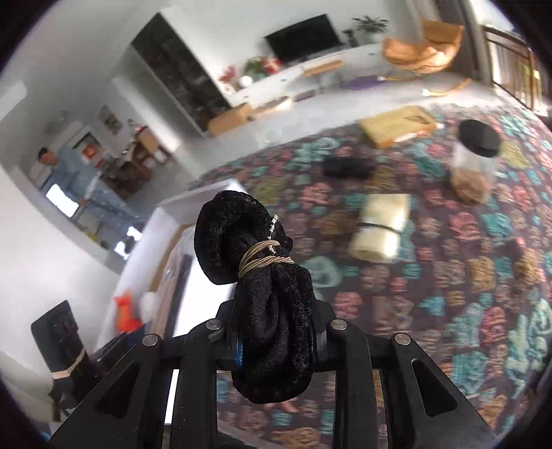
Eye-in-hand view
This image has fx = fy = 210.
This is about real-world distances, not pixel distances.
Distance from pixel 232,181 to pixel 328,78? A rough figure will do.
252 centimetres
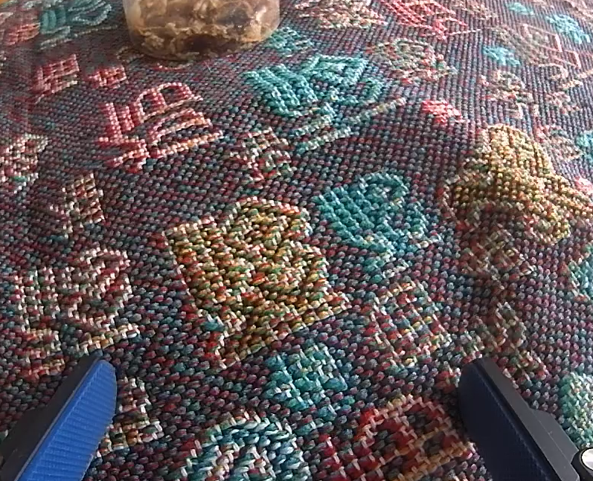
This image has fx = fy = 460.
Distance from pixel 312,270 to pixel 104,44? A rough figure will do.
18 centimetres
